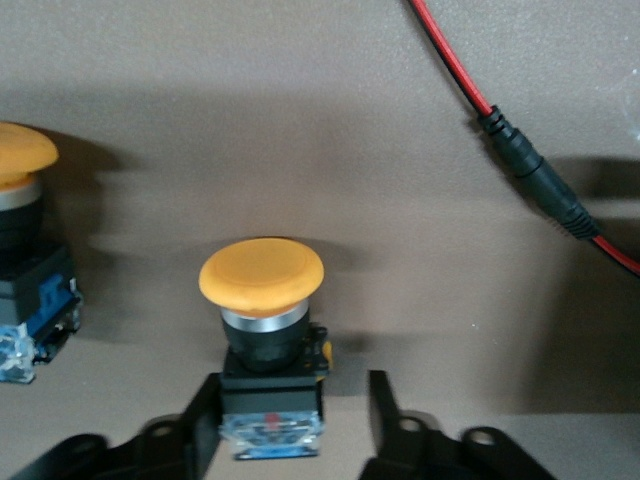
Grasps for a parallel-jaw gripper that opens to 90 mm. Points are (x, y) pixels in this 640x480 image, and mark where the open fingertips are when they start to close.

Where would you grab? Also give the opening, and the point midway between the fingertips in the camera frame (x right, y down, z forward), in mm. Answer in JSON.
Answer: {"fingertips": [[200, 345], [355, 332]], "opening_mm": 58, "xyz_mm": [-17, 36, 146]}

